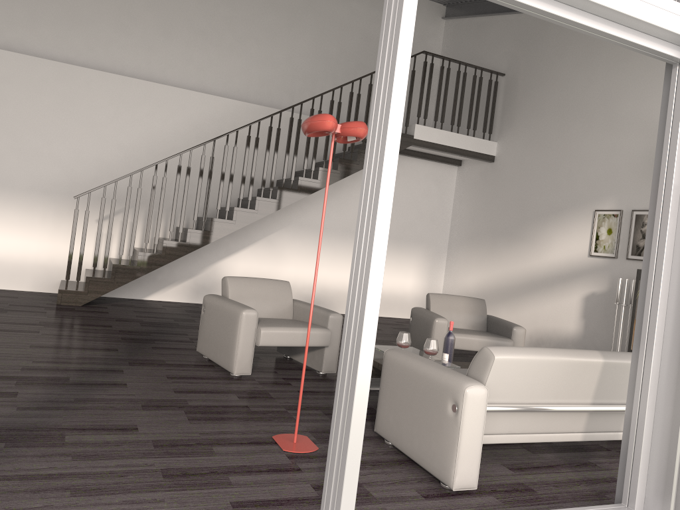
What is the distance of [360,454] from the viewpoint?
203 cm

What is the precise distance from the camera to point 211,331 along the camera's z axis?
4.86 metres

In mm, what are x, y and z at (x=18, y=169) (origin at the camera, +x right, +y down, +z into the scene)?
(-4098, -807, 7511)

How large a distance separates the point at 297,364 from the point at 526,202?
476 centimetres

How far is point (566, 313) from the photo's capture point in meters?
7.55

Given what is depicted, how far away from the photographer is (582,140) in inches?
301

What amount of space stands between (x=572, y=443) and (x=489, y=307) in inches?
202

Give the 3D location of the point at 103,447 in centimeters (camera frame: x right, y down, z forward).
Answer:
(-114, 104, 285)

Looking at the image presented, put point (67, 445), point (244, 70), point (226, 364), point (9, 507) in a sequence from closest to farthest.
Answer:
point (9, 507)
point (67, 445)
point (226, 364)
point (244, 70)

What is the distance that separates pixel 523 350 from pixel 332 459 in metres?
1.30

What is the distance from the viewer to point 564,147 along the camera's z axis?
313 inches

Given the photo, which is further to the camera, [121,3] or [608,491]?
[121,3]

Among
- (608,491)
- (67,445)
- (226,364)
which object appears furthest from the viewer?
(226,364)

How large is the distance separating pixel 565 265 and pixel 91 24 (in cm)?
755

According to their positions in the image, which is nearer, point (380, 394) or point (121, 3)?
point (380, 394)

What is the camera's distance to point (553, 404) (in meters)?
3.11

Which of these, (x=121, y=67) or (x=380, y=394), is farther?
(x=121, y=67)

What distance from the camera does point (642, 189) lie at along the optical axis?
266 inches

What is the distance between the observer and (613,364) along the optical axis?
10.4 feet

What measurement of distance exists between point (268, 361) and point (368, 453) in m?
2.15

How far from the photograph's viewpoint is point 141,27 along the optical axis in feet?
29.5

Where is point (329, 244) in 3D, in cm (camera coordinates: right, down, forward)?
(-17, 19, 926)

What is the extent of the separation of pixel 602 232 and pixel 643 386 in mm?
4832
